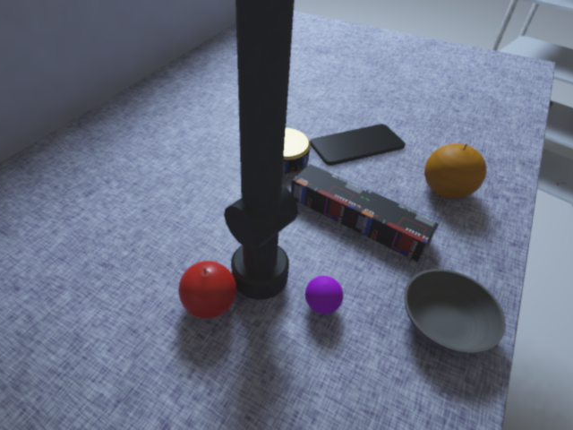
So how far is the phone seen at (x=356, y=144) from pixel (x=438, y=238)? (in centimetres) The estimated distance from pixel (x=438, y=238) to the phone seen at (x=356, y=144) is 21.9 cm.
If I'm looking through this camera, how far away is the phone seen at (x=356, y=144)? (in centimetres) The phone seen at (x=356, y=144) appears at a camera distance of 69.6 cm.
how far between the ball seen at (x=324, y=295) and the bowl seen at (x=454, y=311)
(in centimetres) A straight line from the ball seen at (x=324, y=295) to the bowl seen at (x=454, y=311) would be 15.6 cm long.
